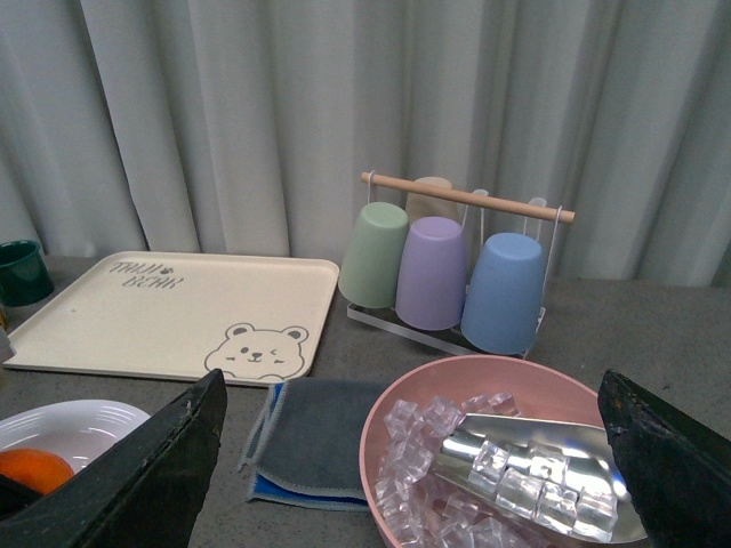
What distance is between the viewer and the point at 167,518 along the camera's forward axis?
76 millimetres

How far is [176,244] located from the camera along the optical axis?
2.413ft

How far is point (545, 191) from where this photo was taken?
63.7cm

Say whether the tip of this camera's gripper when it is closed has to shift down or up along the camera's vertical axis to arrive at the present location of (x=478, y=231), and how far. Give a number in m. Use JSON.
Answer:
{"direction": "up", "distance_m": 0.083}

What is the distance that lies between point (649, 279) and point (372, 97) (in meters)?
0.52

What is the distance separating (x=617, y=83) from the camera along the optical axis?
0.60m

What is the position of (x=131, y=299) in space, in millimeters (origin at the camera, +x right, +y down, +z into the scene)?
(-335, 29, 647)

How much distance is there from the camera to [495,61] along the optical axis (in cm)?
57.8

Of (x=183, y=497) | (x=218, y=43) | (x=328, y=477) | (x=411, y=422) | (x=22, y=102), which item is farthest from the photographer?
(x=22, y=102)

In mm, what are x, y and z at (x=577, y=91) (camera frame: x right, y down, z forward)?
(267, -237, 570)

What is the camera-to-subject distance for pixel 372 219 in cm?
49.3

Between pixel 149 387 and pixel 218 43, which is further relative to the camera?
pixel 218 43

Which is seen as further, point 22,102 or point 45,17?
point 22,102

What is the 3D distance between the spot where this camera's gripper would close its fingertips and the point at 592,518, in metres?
0.25

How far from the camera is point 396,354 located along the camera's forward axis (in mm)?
547

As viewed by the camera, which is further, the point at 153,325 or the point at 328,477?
the point at 153,325

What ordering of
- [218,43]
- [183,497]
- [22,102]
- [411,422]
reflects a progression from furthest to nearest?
1. [22,102]
2. [218,43]
3. [411,422]
4. [183,497]

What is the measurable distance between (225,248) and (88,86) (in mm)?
288

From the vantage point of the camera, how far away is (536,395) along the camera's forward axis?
0.38m

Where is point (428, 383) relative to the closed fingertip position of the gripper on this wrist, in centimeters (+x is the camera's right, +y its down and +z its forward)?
(4.5, 6.4, 28.1)

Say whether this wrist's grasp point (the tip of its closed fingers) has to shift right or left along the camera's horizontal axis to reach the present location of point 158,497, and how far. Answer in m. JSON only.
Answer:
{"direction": "left", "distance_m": 0.042}

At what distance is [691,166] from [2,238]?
1.06m

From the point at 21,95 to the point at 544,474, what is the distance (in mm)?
776

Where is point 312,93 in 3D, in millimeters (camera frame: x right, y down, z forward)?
(-70, -245, 594)

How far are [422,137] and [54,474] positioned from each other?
558 millimetres

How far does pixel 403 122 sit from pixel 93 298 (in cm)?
50.9

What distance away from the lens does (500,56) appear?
1.913 feet
